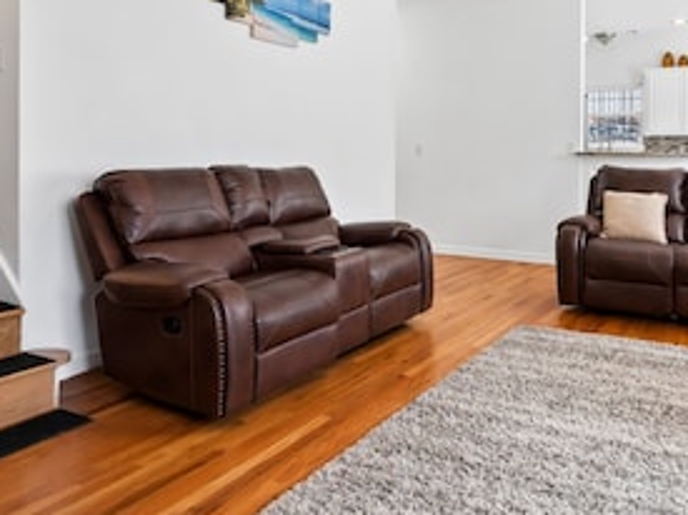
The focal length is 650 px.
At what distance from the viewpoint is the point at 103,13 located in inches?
131

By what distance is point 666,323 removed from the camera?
158 inches

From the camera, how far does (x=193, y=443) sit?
105 inches

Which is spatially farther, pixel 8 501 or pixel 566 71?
pixel 566 71

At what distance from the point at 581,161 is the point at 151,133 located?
382cm

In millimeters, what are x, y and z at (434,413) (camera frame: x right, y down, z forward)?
(390, 615, 2764)

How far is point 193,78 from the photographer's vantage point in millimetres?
3851

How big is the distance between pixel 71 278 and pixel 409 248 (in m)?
1.76

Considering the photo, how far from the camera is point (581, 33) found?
5.58m

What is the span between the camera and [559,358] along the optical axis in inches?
132

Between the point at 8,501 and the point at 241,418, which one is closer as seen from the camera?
the point at 8,501

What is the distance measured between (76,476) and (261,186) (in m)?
1.91

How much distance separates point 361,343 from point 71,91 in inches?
75.7

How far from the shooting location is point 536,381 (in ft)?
10.1

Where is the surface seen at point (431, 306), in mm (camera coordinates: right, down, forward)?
(591, 287, 4244)

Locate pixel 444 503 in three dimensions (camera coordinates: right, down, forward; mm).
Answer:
(326, 733, 2115)

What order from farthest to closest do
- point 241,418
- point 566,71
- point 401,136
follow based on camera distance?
point 401,136 > point 566,71 > point 241,418

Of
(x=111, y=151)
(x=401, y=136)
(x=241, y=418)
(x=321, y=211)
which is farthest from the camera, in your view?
(x=401, y=136)

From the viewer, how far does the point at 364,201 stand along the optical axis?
552 centimetres

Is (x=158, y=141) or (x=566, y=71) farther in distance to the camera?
(x=566, y=71)

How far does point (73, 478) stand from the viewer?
8.02 feet

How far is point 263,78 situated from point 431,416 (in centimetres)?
259

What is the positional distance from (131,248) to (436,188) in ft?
13.1
